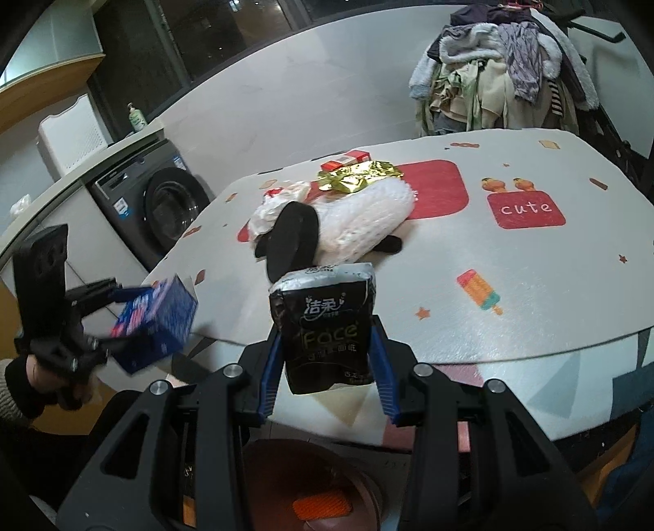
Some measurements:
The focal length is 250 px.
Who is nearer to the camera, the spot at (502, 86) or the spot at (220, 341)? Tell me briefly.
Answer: The spot at (220, 341), it seems.
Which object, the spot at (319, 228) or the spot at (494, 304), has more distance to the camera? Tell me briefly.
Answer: The spot at (319, 228).
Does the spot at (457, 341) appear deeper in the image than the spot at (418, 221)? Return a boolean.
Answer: false
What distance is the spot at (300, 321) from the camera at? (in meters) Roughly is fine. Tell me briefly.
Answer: 0.11 m, roughly.
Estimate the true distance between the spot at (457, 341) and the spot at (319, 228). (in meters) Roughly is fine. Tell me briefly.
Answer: Somewhere around 0.16 m.
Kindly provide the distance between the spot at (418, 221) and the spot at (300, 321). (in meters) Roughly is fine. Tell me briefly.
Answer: About 0.22 m, straight-line.
